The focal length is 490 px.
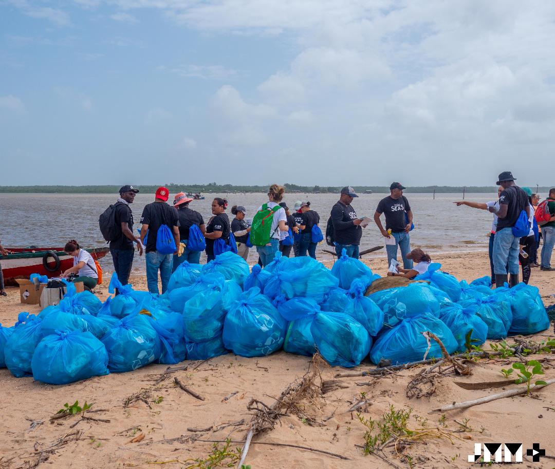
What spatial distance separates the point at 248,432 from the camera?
8.62ft

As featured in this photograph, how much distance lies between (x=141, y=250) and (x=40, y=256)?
4.57 meters

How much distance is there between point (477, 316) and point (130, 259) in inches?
168

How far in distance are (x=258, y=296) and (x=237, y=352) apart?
51 centimetres

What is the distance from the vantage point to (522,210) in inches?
240

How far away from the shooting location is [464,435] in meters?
2.65

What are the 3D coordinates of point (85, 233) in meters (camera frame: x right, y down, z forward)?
(-9.33, -0.05, 23.59)

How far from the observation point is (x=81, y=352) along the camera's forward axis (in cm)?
382

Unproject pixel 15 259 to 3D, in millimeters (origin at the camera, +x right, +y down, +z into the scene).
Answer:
(-5371, 506, 9961)

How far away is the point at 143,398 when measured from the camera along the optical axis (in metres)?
3.40

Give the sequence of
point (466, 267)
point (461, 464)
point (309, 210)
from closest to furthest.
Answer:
point (461, 464) < point (309, 210) < point (466, 267)

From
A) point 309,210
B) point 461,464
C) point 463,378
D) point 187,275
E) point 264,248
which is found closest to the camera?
point 461,464

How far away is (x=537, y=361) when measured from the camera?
3369 mm

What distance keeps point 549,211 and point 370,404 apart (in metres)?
7.51

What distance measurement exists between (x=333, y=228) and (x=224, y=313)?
12.0ft

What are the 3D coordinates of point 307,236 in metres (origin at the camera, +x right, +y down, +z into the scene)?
(0.57, 0.04, 9.22)

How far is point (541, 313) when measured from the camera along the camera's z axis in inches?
190

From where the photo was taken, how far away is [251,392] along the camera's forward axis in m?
3.46

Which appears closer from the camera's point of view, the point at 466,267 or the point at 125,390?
the point at 125,390

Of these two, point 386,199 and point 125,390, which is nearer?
point 125,390

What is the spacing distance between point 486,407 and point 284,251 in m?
5.57

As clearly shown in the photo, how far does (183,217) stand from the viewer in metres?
6.89

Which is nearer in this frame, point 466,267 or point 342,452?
point 342,452
